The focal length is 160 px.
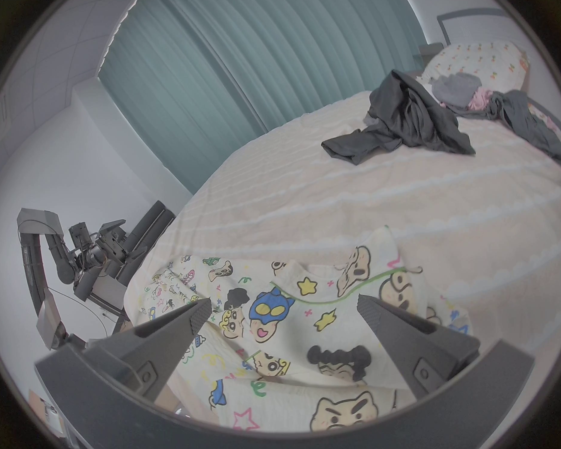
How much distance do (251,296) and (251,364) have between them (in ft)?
0.268

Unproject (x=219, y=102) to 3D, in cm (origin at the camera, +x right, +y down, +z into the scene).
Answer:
(-60.8, -121.5, 124.2)

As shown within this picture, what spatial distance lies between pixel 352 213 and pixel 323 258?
78mm

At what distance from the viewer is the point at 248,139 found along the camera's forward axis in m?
1.521

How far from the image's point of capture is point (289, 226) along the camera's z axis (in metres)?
0.258

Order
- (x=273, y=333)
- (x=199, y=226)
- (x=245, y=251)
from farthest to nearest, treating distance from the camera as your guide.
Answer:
(x=199, y=226) → (x=245, y=251) → (x=273, y=333)

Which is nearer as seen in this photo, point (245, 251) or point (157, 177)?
point (245, 251)

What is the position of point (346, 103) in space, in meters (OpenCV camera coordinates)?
(0.374, -0.685, 0.701)

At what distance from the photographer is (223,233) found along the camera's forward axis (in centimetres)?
37.2

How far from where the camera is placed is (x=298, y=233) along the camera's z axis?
23.9cm

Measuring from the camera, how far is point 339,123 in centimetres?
48.5

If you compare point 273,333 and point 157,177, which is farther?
point 157,177

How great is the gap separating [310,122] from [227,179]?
523mm

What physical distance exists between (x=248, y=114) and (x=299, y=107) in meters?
0.506

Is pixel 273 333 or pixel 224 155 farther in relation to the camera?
pixel 224 155

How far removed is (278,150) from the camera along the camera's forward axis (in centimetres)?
61.3

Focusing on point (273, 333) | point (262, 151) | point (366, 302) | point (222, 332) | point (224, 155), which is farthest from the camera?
point (224, 155)

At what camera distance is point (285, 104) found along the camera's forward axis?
1.186 metres

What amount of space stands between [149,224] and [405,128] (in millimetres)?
2484

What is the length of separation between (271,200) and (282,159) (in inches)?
8.90

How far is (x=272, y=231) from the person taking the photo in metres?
0.274

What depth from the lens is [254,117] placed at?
1.315 meters

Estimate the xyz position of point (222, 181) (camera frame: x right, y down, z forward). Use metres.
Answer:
(-0.306, -0.224, 0.771)
